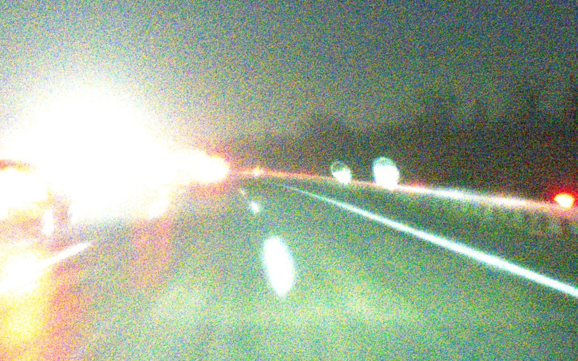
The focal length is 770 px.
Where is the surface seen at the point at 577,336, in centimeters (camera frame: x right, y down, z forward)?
(272, 141, 729)

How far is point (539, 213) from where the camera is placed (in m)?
20.6

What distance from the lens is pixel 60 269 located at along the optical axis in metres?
11.7

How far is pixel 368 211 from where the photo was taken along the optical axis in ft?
88.3

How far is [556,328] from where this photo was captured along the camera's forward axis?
7.77m

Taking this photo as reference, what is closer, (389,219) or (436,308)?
(436,308)

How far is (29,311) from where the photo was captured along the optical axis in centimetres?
835

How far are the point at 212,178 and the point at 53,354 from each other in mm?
69410

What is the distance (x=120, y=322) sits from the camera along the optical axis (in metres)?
7.79

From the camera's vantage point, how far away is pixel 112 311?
835 centimetres

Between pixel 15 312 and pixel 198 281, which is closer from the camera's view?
pixel 15 312

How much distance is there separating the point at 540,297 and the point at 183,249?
24.4ft

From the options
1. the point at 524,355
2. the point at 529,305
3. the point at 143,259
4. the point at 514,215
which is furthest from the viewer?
the point at 514,215

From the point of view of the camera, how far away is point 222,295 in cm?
943

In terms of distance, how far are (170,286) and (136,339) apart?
314 centimetres

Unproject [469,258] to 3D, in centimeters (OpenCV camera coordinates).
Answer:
(310, 128, 1330)

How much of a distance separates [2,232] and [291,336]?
8.74 meters

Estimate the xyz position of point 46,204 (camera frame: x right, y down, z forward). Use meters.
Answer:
(-4.48, 0.42, 14.36)

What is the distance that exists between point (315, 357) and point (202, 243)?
32.2ft

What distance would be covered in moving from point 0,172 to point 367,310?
8.40 m

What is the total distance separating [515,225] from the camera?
72.2 feet

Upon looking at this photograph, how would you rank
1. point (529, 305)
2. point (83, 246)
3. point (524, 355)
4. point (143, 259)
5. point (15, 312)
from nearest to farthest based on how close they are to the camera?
point (524, 355) → point (15, 312) → point (529, 305) → point (143, 259) → point (83, 246)

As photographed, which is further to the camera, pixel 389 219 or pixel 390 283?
pixel 389 219
